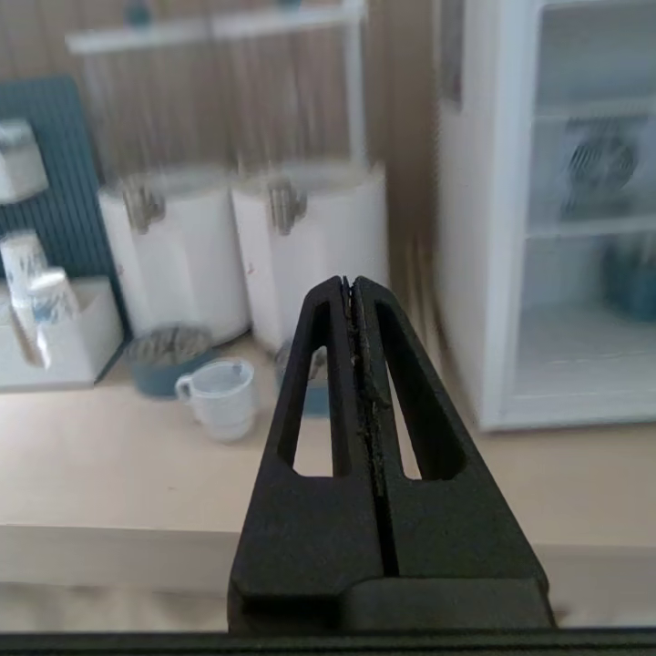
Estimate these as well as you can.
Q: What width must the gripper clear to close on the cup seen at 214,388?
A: 77 mm
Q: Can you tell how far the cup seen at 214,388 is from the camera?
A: 716 mm
